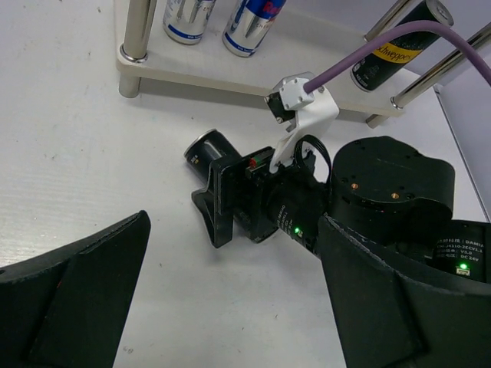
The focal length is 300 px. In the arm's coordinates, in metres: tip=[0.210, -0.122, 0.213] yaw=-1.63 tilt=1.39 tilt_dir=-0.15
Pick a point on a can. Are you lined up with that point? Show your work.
Can: pixel (376, 68)
Spot straight below the gripper: (152, 284)
Offset right in the picture ≈ 0.278 m
Offset up in the picture ≈ 0.340 m
Picture right, in the arm's axes = (cos(yaw), sin(yaw)) = (cos(-1.63), sin(-1.63)) = (-0.059, -0.998)
Picture up, in the arm's axes = (-sin(yaw), cos(yaw)) = (0.998, -0.059)
Move = offset right × picture right + offset up × picture up = 0.278 × (-0.059, -0.998) + 0.340 × (0.998, -0.059) = (0.323, -0.298) m
New position = tip + move = (0.210, -0.122) + (0.323, -0.298) = (0.533, -0.420) m
Length of the move = √(0.323² + (-0.298)²) = 0.439 m
Lined up (within 0.02 m)? 0.439 ≥ 0.02, so no
